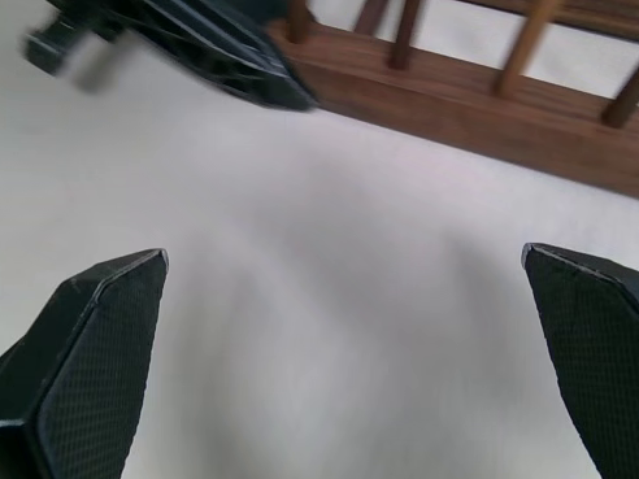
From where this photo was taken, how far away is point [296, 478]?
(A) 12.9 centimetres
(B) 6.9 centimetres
(A)
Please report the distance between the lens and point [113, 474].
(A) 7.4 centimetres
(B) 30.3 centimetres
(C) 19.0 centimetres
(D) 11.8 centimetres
(A)
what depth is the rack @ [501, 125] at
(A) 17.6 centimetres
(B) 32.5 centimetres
(A)
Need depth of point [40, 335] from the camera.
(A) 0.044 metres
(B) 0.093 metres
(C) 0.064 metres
(C)
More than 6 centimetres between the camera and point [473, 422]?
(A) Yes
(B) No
(A)
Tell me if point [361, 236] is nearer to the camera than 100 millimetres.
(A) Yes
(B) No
(B)
